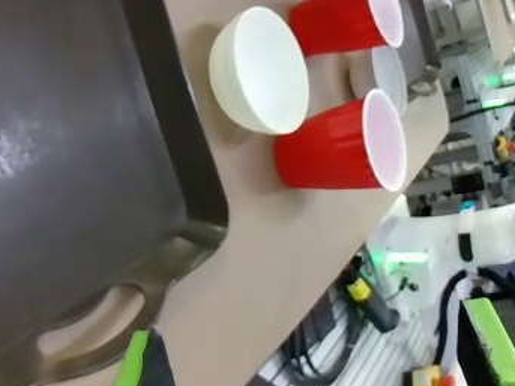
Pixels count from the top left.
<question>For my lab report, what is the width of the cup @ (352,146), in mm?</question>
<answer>77 millimeters</answer>
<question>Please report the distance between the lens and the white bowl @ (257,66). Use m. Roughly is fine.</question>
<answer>0.47 meters</answer>
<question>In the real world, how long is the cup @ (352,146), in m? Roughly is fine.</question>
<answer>0.13 meters</answer>
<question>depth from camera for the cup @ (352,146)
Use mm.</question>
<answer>477 millimeters</answer>
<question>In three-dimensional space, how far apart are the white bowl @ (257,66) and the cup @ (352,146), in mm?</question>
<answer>108 millimeters</answer>
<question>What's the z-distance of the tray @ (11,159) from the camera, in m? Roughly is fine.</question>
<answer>0.28 meters</answer>
